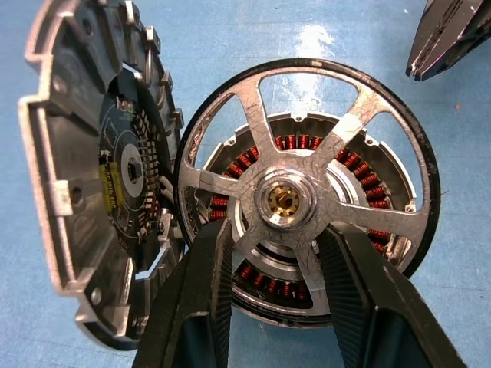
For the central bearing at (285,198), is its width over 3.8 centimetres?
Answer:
No
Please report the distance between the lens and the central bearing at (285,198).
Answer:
9.2 centimetres
